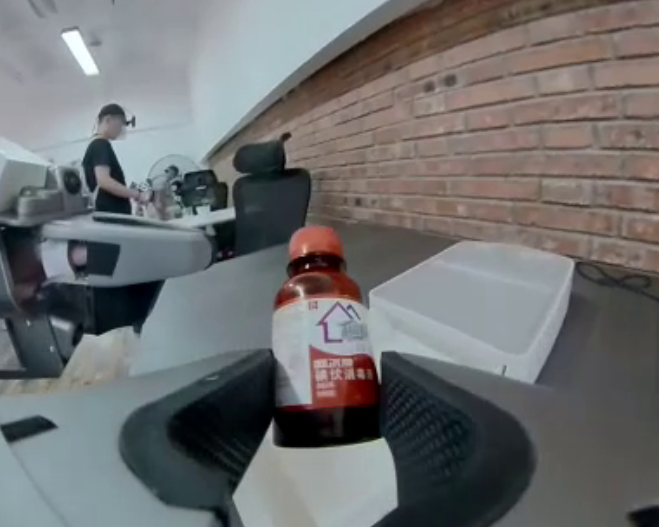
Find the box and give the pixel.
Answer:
(307, 501)

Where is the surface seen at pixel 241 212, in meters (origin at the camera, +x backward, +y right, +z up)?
(-1.276, -0.449, 0.255)

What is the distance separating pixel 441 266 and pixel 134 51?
16.017ft

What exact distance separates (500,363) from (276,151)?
103.4 centimetres

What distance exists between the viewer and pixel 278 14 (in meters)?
0.882

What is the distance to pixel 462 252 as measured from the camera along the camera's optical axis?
0.423m

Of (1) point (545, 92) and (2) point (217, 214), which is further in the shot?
(2) point (217, 214)

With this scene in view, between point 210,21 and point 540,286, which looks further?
point 210,21

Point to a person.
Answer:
(106, 174)

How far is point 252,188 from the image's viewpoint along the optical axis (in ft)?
3.962

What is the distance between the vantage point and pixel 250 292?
0.621m

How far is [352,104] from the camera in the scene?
2.990ft

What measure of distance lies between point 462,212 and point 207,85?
3.072 meters

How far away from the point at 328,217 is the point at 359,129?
1.662ft

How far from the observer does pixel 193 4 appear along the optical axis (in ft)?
6.315

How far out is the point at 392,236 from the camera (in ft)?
2.804

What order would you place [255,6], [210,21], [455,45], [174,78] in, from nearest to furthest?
1. [455,45]
2. [255,6]
3. [210,21]
4. [174,78]

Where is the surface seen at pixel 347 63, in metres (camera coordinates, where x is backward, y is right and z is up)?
(-0.848, 0.073, 0.787)

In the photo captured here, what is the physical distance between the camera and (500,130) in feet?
1.714
